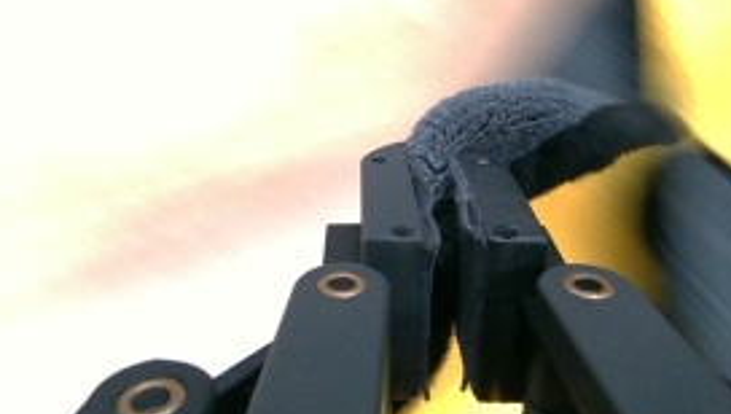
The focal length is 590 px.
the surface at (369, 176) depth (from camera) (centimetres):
9.8
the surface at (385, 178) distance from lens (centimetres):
9.7
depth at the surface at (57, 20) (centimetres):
20.3
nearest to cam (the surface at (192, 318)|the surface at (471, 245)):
surface at (471, 245)
